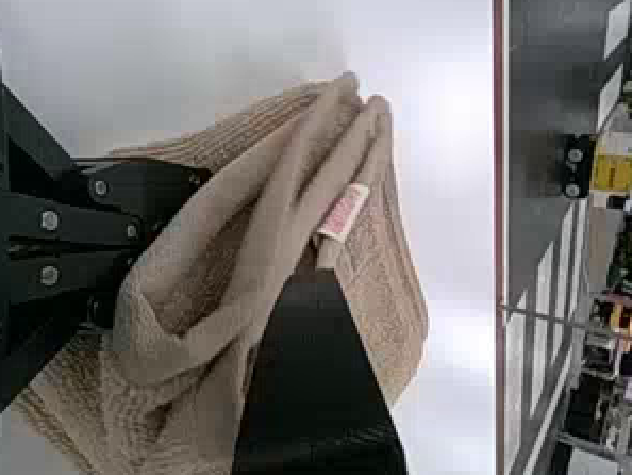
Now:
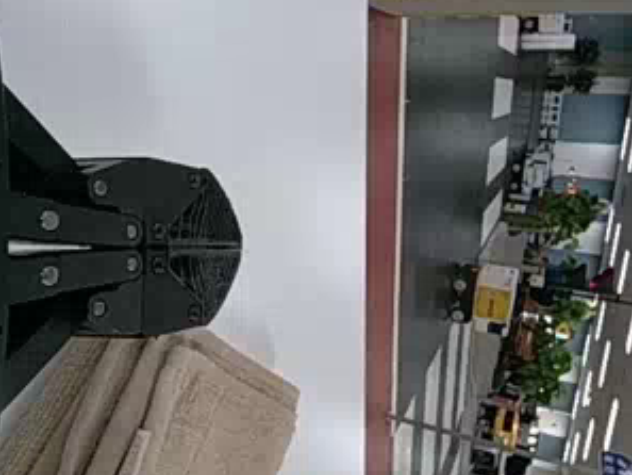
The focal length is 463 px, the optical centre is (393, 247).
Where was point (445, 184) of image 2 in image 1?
[558, 56]
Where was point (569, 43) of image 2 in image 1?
out of view
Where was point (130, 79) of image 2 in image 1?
out of view
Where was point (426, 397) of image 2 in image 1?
[538, 291]
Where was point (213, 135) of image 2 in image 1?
out of view
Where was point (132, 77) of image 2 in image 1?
out of view
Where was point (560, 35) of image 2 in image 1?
out of view
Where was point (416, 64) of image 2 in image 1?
out of view
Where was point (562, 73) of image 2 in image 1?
out of view
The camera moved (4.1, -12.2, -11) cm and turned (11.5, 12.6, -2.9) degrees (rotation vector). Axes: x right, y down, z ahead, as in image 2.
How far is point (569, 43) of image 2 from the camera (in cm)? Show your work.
Same point in image 1: out of view, so can't triangulate
Depth by eye: about 796.5 cm
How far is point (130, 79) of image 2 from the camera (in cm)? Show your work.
Same point in image 1: out of view, so can't triangulate
Depth by eye: about 23.6 cm
